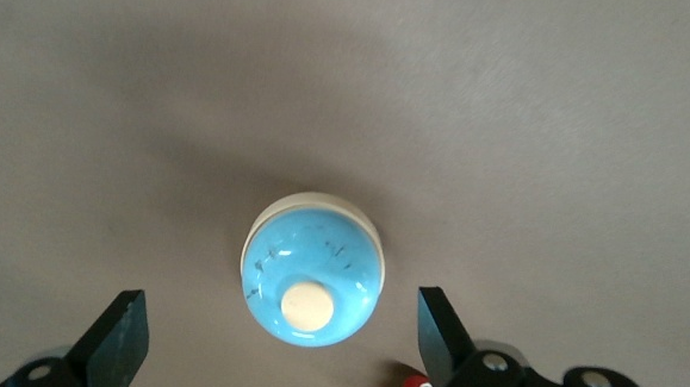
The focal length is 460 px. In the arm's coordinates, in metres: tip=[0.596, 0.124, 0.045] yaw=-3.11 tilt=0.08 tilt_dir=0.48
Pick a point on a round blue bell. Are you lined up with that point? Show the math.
Round blue bell: at (312, 269)
Going straight down, the gripper lands at: (284, 286)
Offset right in the picture ≈ 0.010 m
Offset up in the picture ≈ 0.005 m
Picture right, in the arm's axes = (cos(yaw), sin(yaw)) = (cos(-3.11), sin(-3.11)) = (-1.000, -0.032)
Picture up, in the arm's axes = (-sin(yaw), cos(yaw)) = (0.032, -1.000)
Move = offset right × picture right + offset up × picture up = 0.010 × (-1.000, -0.032) + 0.005 × (0.032, -1.000) = (-0.010, -0.005) m
New position = tip + move = (0.596, 0.124) + (-0.010, -0.005) = (0.586, 0.119) m
Distance to move = √((-0.010)² + (-0.005)²) = 0.011 m
Lined up (within 0.02 m)? 0.011 < 0.02, so yes
